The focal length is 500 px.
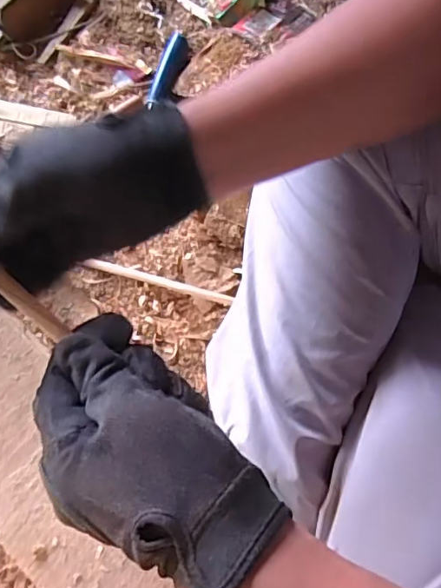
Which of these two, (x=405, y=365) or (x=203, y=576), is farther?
(x=405, y=365)

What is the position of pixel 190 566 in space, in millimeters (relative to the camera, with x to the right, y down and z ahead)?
(-11, 109, 246)

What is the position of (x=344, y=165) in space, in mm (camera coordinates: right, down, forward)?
(97, -103, 375)

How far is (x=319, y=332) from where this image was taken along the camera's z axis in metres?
0.406

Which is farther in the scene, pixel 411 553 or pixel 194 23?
pixel 194 23

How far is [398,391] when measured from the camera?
1.308 ft

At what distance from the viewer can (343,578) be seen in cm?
25.7

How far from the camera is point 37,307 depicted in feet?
0.989

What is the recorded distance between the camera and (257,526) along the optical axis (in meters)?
0.255

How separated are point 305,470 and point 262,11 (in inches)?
21.92

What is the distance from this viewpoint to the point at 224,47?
1.988ft

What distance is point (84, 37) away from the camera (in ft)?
2.067

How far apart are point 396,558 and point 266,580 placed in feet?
0.414

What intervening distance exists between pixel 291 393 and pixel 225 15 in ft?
1.651

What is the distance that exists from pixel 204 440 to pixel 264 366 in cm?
17.2

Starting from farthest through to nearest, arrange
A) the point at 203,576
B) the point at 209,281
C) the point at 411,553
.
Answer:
the point at 209,281 → the point at 411,553 → the point at 203,576

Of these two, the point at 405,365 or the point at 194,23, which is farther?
the point at 194,23

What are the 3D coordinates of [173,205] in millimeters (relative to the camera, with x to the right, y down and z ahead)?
(-29, -59, 313)

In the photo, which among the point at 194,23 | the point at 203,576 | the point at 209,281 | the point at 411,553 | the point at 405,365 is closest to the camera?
the point at 203,576

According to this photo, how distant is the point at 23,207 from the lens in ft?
0.937

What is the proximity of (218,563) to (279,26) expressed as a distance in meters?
0.604

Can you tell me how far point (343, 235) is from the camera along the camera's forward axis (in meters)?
0.391

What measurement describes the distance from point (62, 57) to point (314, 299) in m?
0.470
